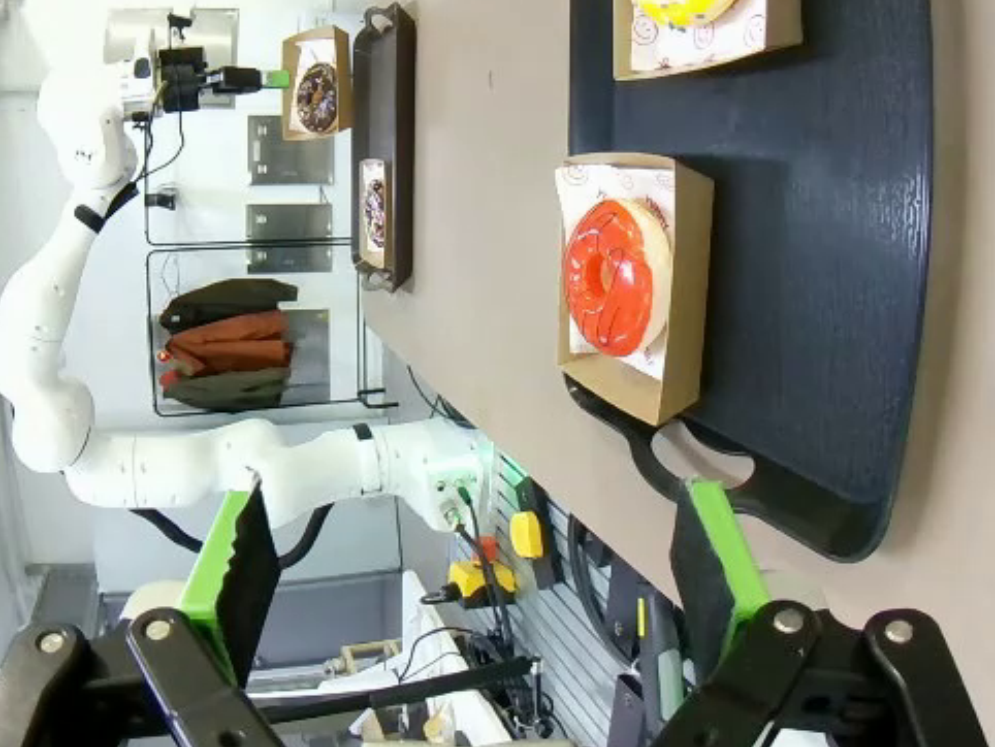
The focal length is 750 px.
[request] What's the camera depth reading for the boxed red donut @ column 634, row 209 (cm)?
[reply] About 41.6 centimeters.
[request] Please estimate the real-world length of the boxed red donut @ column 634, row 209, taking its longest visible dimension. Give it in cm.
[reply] Somewhere around 15.3 centimeters.
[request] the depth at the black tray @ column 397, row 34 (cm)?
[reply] That's 91.9 centimeters.
